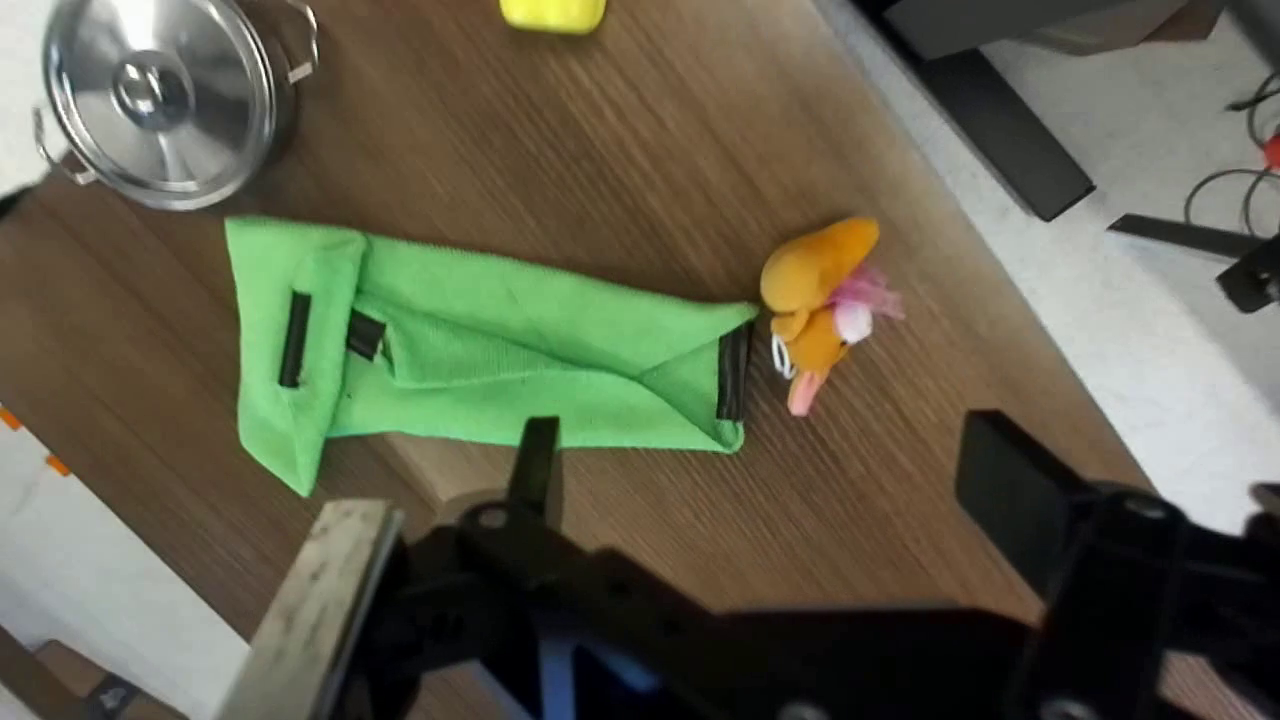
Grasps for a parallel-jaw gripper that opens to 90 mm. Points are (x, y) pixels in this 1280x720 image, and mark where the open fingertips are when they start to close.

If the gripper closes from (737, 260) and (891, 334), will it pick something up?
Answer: Yes

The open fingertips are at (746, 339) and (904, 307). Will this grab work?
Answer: Yes

